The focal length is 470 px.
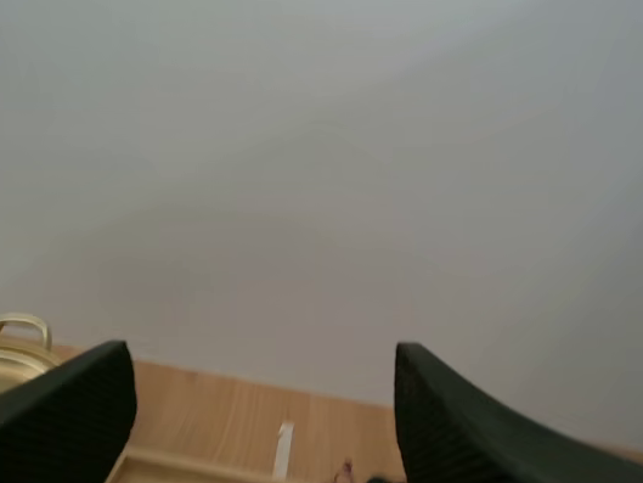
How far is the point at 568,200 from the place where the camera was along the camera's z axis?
45.0 cm

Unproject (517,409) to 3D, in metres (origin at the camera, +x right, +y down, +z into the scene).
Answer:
(0.217, 0.186, 0.523)

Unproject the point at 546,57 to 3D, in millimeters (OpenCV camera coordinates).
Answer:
(198, -162, 410)

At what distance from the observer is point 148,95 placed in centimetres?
43.0

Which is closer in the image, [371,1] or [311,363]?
[371,1]

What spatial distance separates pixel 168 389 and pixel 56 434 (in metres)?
0.430

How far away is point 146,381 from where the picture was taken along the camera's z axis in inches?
19.15

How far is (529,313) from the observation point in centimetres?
48.7

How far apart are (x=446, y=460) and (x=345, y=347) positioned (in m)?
0.435

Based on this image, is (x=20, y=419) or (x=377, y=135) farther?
(x=377, y=135)

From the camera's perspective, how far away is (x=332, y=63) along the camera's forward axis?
1.366 feet

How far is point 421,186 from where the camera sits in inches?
17.71

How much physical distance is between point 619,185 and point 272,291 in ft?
1.154

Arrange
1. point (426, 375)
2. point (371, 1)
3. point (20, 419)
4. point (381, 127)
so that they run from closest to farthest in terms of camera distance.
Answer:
point (20, 419)
point (426, 375)
point (371, 1)
point (381, 127)

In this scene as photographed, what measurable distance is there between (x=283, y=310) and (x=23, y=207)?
0.285 meters

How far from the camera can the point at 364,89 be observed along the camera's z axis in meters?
0.423

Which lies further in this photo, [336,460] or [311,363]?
[311,363]

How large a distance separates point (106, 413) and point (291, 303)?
396 millimetres

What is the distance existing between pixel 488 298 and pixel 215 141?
31.3 centimetres

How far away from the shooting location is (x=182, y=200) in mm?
463

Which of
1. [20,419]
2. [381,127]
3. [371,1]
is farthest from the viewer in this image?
[381,127]

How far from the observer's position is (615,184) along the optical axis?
44.3 centimetres

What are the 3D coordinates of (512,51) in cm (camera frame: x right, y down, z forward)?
(16.7, -16.7, 40.9)
